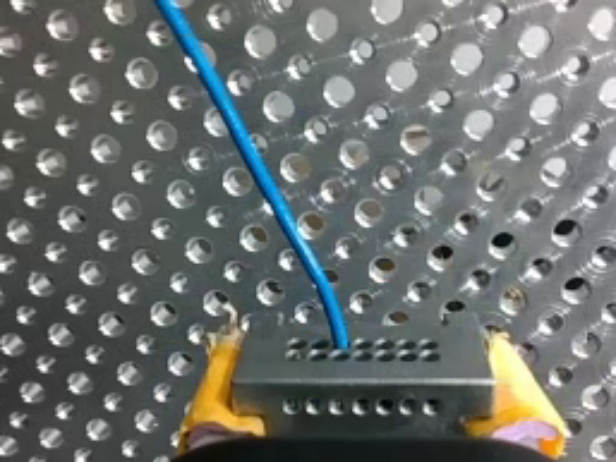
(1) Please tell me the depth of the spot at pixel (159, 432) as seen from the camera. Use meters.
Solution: about 0.27 m
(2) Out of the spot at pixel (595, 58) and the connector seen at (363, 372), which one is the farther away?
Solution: the spot at pixel (595, 58)
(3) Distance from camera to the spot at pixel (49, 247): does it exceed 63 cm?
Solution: no
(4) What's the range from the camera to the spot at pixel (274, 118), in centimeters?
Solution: about 23 cm
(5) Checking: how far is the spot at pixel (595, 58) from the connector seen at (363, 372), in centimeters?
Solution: about 15 cm
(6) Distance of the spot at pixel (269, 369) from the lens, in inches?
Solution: about 4 in
